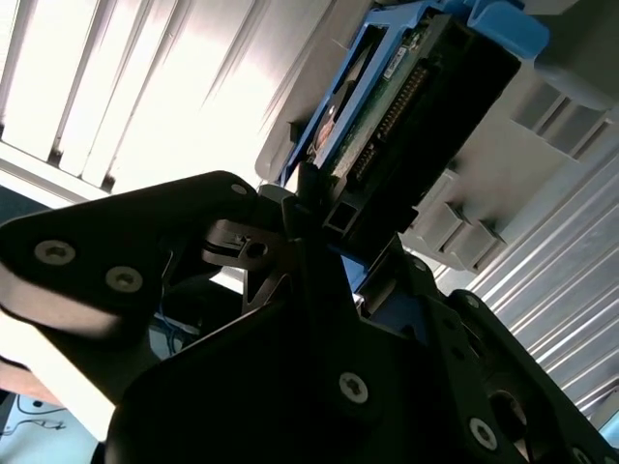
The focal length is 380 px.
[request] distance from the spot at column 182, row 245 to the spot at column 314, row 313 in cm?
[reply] 4.1 cm
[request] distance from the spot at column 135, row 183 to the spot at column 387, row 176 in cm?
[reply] 24.1 cm
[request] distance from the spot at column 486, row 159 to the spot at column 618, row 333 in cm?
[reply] 27.6 cm
